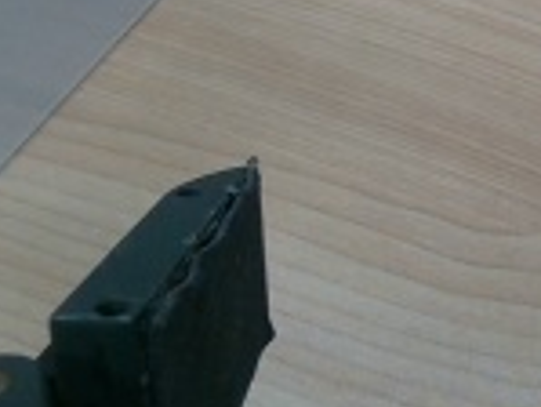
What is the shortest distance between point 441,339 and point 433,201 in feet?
0.126

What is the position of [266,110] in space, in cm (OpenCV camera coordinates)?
(0.0, -2.6, 22.4)

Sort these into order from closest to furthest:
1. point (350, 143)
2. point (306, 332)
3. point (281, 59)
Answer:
point (306, 332) < point (350, 143) < point (281, 59)

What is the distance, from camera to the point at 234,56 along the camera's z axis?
9.41 inches

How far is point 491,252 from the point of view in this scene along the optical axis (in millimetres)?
185

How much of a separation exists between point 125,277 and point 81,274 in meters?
0.126

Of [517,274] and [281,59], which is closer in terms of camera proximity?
[517,274]

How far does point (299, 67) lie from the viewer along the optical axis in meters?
0.233

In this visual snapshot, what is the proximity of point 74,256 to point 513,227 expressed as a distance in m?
0.106

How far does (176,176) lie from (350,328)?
0.065 metres

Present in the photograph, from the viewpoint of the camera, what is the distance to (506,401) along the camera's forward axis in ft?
0.534

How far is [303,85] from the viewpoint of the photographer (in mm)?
228

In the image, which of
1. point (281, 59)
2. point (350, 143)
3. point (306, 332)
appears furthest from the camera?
point (281, 59)

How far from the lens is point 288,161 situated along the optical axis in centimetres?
21.2

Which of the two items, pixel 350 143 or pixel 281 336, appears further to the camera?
pixel 350 143

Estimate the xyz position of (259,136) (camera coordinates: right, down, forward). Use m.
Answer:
(-0.002, -0.018, 0.218)

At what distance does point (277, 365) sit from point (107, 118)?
0.299ft

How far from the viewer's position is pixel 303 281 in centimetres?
18.9

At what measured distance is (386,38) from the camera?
0.236 metres

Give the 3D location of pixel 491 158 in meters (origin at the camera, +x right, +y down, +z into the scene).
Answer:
(0.058, -0.012, 0.203)

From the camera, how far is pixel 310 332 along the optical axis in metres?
0.181

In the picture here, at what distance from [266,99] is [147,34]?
0.048m

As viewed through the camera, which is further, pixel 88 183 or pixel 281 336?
pixel 88 183
